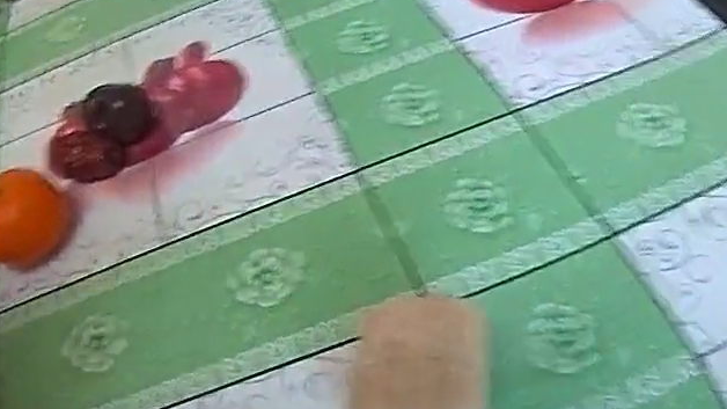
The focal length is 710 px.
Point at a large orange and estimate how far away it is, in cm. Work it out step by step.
Position in the image: (19, 216)
Edge pixels: (0, 265), (45, 175)
Span in the image = √((45 − 0)² + (265 − 175)²) = 101 px
Actual span ≈ 3.5 cm
Depth = focal length × actual span ÷ span in the image = 710 × 3.5 ÷ 101 = 24.6 cm
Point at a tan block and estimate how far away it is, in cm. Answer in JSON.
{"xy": [420, 370], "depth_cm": 14.9}
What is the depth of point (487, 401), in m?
0.170
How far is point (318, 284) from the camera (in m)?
0.207
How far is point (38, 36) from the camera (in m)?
0.354
